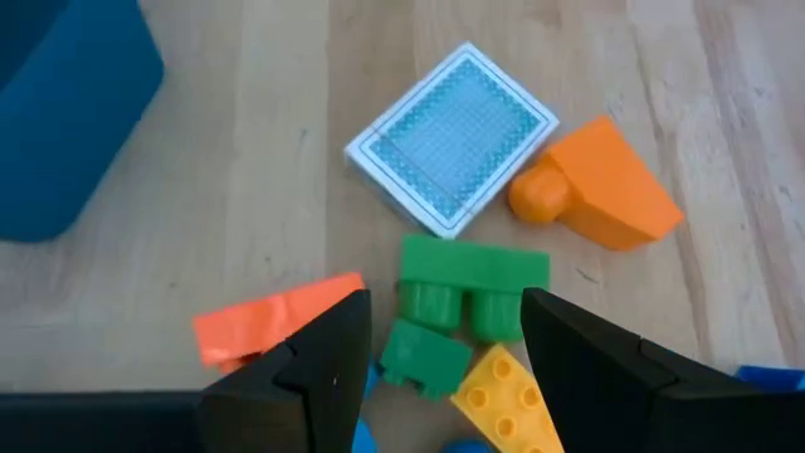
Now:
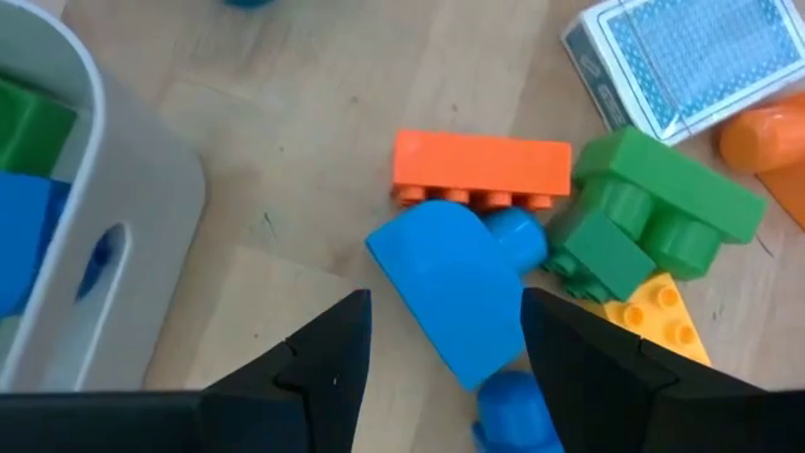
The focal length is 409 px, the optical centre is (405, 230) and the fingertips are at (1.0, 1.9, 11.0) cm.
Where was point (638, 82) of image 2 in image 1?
[413, 187]
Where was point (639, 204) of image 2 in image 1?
[445, 296]
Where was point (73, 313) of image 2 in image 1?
out of view
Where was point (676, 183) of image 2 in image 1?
[468, 268]
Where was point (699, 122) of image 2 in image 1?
[477, 202]
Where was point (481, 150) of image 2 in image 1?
[278, 306]
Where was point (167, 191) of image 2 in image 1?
out of view
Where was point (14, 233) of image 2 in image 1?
out of view
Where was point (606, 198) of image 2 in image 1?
[413, 304]
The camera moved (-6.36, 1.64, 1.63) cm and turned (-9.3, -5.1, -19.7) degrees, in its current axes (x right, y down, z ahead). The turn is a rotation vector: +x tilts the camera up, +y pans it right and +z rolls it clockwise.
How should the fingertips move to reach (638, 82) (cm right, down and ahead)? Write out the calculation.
In image 1: (413, 187)
Lens distortion: small
Corrected for the turn = (413, 187) rotated by (9.3, 5.1, 19.7) degrees = (476, 131)
Disparity in x = 476 - 638 = -162 px
Pixels from centre = 476 - 405 = 71 px
Depth = (focal length * move right - pixels from centre * move ahead) / disparity = (409 * (-6.36) - 71 * 1.63) / (-162) = (-2601.24 - 115.73) / (-162) = -2716.97 / (-162) = 16.8 cm
Right of the camera ~ 9.7 cm
Down from the camera ~ -6.2 cm
Offset = (right, down, depth) - fingertips = (9.7, -6.2, 16.8) - (1.0, 1.9, 11.0) = (8.7, -8.1, 5.8) cm
Between the fingers? no
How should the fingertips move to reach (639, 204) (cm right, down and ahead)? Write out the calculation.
In image 1: (445, 296)
Lens distortion: small
Corrected for the turn = (445, 296) rotated by (9.3, 5.1, 19.7) degrees = (467, 246)
Disparity in x = 467 - 639 = -172 px
Pixels from centre = 467 - 405 = 62 px
Depth = (focal length * move right - pixels from centre * move ahead) / disparity = (409 * (-6.36) - 62 * 1.63) / (-172) = (-2601.24 - 101.06) / (-172) = -2702.3 / (-172) = 15.7 cm
Right of the camera = (x - centre x) * depth / focal length = (639 - 405) * 15.7 / 409 = 9.0 cm
Down from the camera = (y - centre y) * depth / focal length = (204 - 230) * 15.7 / 409 = -1.0 cm
Offset = (right, down, depth) - fingertips = (9.0, -1.0, 15.7) - (1.0, 1.9, 11.0) = (8.0, -2.9, 4.7) cm
Between the fingers? no
